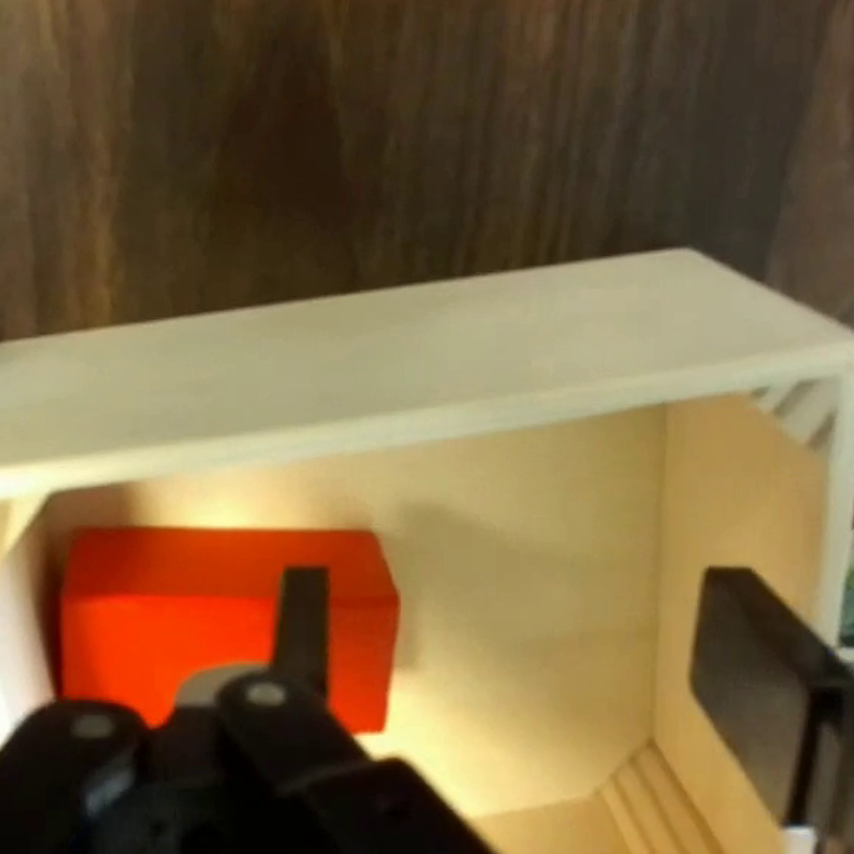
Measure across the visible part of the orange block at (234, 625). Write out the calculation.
True span ≈ 5.9 cm
Opposite edges: (57, 618), (396, 632)
Span in the image = √((396 − 57)² + (632 − 618)²) = 339 px
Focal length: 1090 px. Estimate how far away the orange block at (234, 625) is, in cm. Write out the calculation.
Depth = focal length × true span / span in the image = 1090 × 5.9 / 339 = 19.0 cm
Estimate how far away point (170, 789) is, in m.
0.115
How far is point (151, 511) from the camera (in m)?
0.200
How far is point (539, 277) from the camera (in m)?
0.192
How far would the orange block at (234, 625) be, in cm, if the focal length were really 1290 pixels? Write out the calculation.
Depth = focal length × true span / span in the image = 1290 × 5.9 / 339 = 22.5 cm
